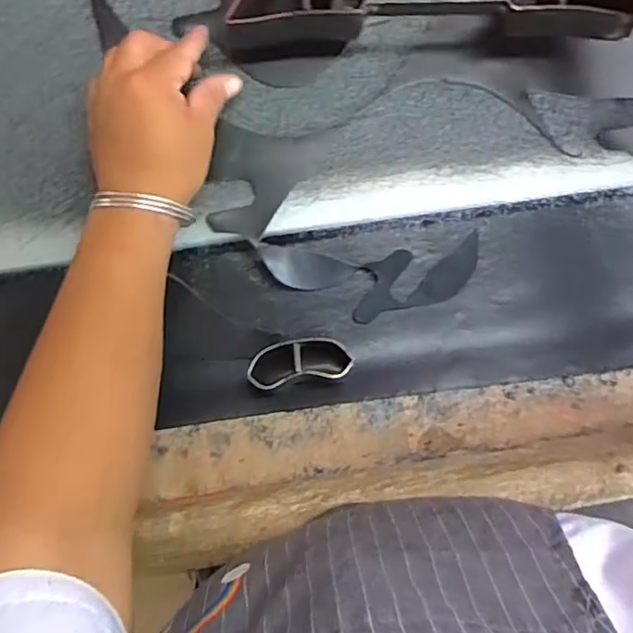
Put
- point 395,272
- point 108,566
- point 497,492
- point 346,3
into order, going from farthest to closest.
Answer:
1. point 395,272
2. point 497,492
3. point 346,3
4. point 108,566

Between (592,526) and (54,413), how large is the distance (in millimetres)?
289

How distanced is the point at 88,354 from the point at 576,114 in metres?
0.379

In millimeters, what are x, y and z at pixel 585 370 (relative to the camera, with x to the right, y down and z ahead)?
(215, 43, 459)

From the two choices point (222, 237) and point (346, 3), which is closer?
point (346, 3)

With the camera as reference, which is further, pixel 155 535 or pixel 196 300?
pixel 196 300

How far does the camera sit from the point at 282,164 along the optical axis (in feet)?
1.390

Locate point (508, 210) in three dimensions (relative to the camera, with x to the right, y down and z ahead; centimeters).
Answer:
(15.5, -8.6, 46.5)

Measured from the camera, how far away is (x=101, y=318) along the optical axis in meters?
0.341

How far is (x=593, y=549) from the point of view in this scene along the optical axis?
0.895 ft

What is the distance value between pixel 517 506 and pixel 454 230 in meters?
0.235

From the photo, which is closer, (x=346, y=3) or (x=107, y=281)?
(x=107, y=281)

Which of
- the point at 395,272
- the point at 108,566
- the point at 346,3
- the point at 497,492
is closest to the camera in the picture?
the point at 108,566

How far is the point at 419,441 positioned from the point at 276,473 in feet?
0.384

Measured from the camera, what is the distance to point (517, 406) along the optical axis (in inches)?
17.96

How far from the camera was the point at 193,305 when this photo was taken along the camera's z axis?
46.2 cm

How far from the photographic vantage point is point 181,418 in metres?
0.451

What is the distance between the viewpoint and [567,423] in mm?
459

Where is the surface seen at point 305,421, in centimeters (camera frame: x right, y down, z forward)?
(-0.8, 8.3, 45.5)

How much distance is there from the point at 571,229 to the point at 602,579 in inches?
11.42

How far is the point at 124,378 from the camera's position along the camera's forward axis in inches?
13.74

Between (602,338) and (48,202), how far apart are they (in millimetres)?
440

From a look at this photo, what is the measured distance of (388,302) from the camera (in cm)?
46.6
